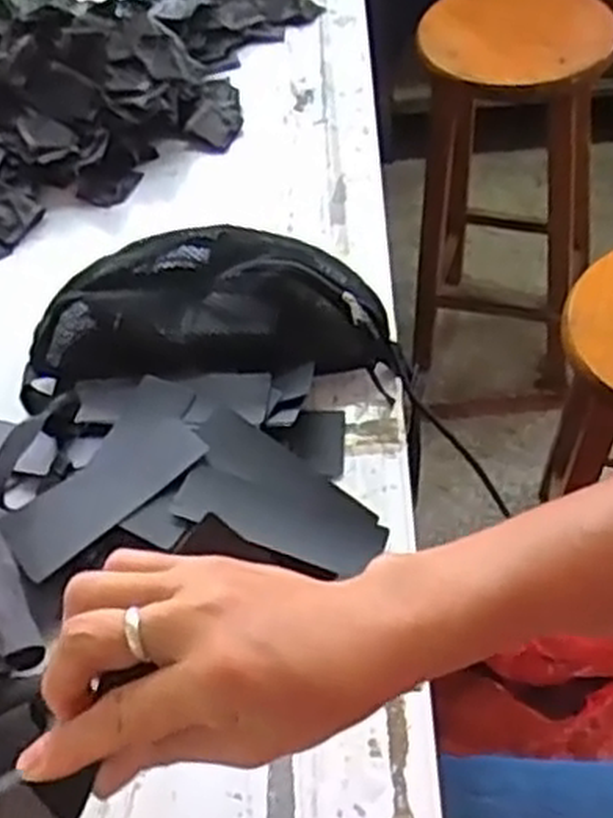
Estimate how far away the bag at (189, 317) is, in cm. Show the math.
Edges: (31, 345), (386, 310)
Physical span ~ 29.0 cm
Apparent span = sqrt((386 - 31)**2 + (345 - 310)**2) = 357 px
Focal length ~ 940 px
Depth = focal length * physical span / apparent span = 940 * 29.0 / 357 = 76.4 cm
